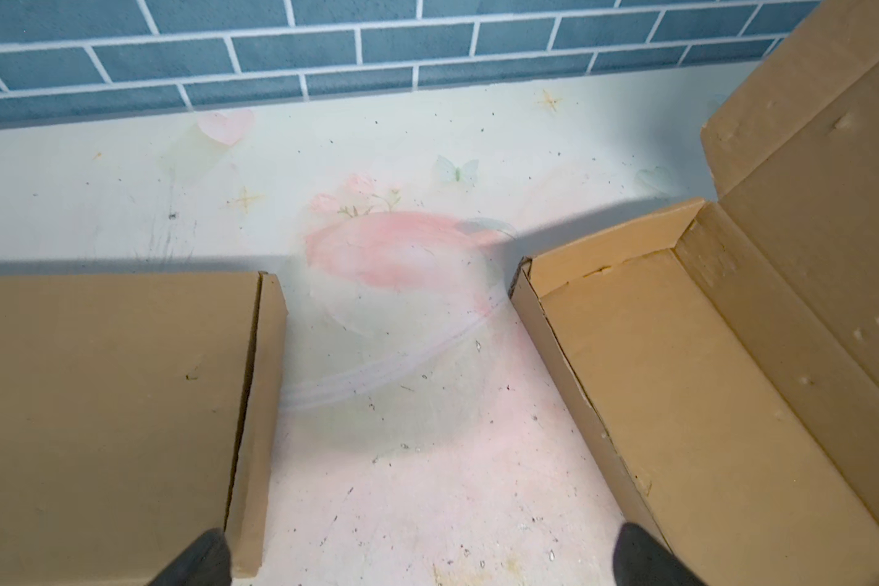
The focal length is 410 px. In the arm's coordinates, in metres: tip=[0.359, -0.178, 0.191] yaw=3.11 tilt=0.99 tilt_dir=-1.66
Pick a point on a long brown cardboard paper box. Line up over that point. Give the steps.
Long brown cardboard paper box: pixel (782, 340)
Going straight down, the gripper lands at: (388, 556)
Error right in the picture ~ 0.279 m
Error up in the picture ~ 0.123 m
Picture right, in the arm's axes = (cos(yaw), sin(yaw)) = (cos(3.11), sin(3.11)) = (-1.000, 0.032)
Picture up, in the arm's axes = (-sin(yaw), cos(yaw)) = (-0.032, -1.000)
Move = error right * picture right + error up * picture up = 0.279 * (-1.000, 0.032) + 0.123 * (-0.032, -1.000) = (-0.283, -0.114) m
New position = tip + move = (0.359, -0.178) + (-0.283, -0.114) = (0.076, -0.292) m
Length of the move = sqrt((-0.283)**2 + (-0.114)**2) = 0.305 m
Lined up to begin with (within 0.02 m)? 0.305 >= 0.02, so no
